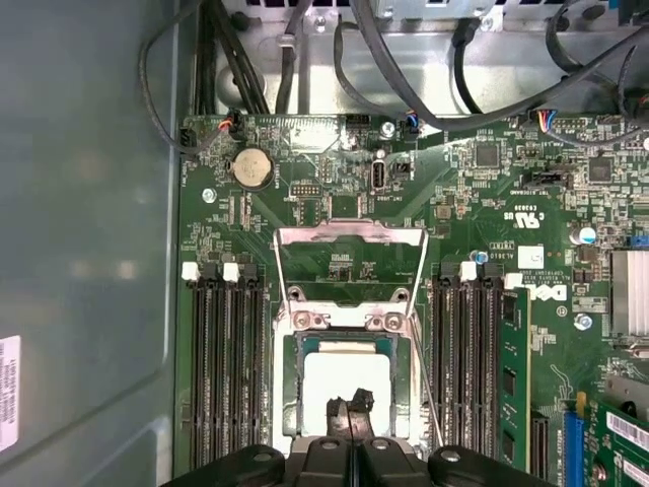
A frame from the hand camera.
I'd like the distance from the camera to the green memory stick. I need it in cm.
approx. 18.5 cm

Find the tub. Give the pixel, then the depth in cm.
not visible

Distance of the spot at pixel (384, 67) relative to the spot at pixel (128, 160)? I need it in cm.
approx. 11.4 cm

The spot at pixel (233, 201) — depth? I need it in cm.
approx. 21.6 cm

